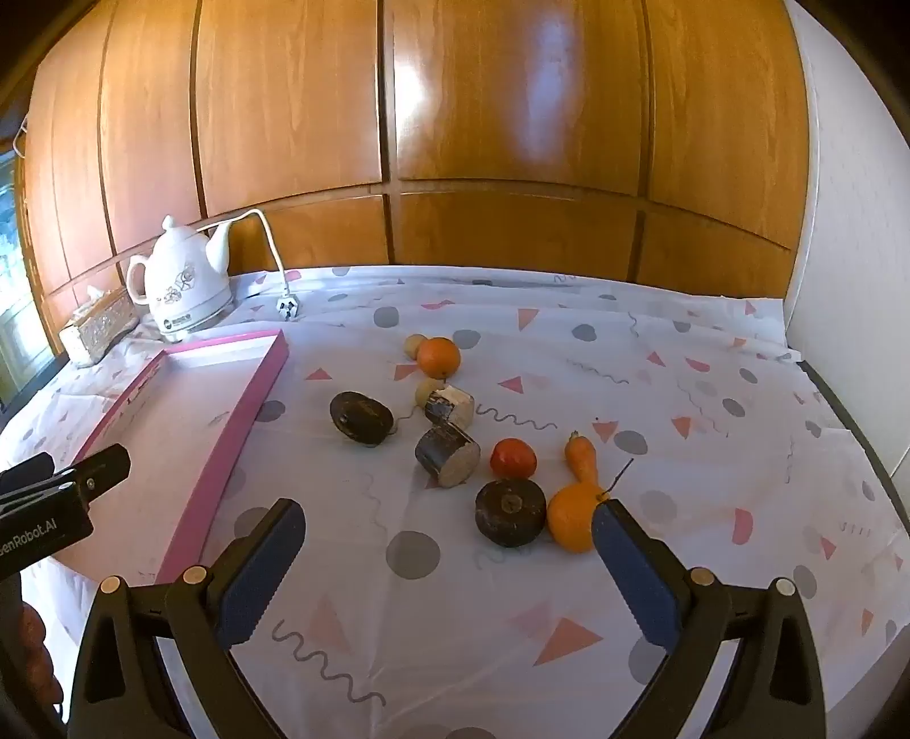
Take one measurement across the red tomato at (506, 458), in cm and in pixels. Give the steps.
Real size ~ 3.0 cm
Edge pixels: (490, 458), (536, 458)
Apparent size = 536 - 490 = 46 px
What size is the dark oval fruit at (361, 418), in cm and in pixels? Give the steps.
Real size ~ 4.8 cm
Edge pixels: (330, 403), (389, 432)
Apparent size = sqrt((389 - 330)**2 + (432 - 403)**2) = 66 px
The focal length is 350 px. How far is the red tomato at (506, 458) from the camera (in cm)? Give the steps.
Depth = focal length * real size / apparent size = 350 * 3.0 / 46 = 22.8 cm
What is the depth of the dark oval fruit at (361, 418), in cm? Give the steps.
Depth = focal length * real size / apparent size = 350 * 4.8 / 66 = 25.5 cm
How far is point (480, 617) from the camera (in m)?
0.150
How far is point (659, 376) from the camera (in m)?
0.325
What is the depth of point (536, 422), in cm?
27.6
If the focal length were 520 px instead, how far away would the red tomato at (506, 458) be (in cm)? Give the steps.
Depth = focal length * real size / apparent size = 520 * 3.0 / 46 = 33.9 cm
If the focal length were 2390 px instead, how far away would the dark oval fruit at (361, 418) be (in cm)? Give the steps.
Depth = focal length * real size / apparent size = 2390 * 4.8 / 66 = 173.8 cm
